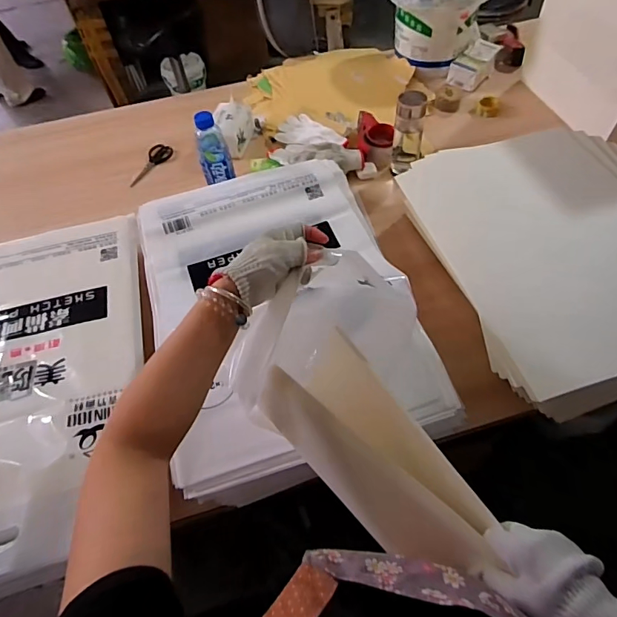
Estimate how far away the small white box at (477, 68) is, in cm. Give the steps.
Endpoints: (484, 39), (461, 89)
Actual span ≈ 15.5 cm
Span in pixels = √((484 - 461)² + (89 - 39)²) = 55 px
Focal length ≈ 440 px
Depth = focal length · actual span / span in pixels = 440 · 15.5 / 55 = 124.0 cm
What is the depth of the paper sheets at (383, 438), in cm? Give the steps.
Endpoints: (323, 347), (507, 570)
Actual span ≈ 33.7 cm
Span in pixels = √((507 - 323)² + (570 - 347)²) = 289 px
Depth = focal length · actual span / span in pixels = 440 · 33.7 / 289 = 51.3 cm
